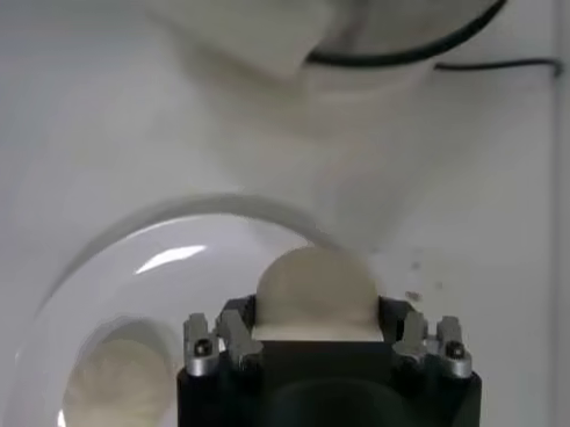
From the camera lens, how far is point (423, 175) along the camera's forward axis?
16.16 inches

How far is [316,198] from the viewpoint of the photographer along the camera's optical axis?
0.392 metres

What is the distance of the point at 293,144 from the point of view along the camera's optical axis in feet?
1.310

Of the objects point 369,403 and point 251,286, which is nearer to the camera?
point 369,403

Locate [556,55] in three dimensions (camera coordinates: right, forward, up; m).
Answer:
(0.337, 0.456, 0.196)

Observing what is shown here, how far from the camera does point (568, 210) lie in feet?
1.391

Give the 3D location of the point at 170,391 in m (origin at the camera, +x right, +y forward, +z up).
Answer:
(-0.103, 0.341, -0.159)

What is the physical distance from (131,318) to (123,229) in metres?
0.083

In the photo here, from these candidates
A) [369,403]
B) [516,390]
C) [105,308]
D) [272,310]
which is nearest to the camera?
[369,403]

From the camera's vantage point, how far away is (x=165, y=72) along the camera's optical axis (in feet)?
1.302

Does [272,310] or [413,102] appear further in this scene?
[413,102]

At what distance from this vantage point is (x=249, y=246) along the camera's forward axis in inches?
14.31

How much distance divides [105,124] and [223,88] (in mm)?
123

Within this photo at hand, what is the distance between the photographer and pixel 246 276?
36.2cm

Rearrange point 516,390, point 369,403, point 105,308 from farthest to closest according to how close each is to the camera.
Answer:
1. point 516,390
2. point 105,308
3. point 369,403

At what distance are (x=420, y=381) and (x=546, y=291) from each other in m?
0.353

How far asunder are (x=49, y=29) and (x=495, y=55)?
495mm

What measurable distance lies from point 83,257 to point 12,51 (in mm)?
217

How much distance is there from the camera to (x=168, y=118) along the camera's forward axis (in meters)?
0.389

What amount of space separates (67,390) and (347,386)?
299 millimetres

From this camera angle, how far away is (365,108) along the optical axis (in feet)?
1.362

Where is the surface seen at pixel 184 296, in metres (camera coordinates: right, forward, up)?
(-0.093, 0.355, -0.077)

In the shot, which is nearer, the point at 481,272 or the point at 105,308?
the point at 105,308
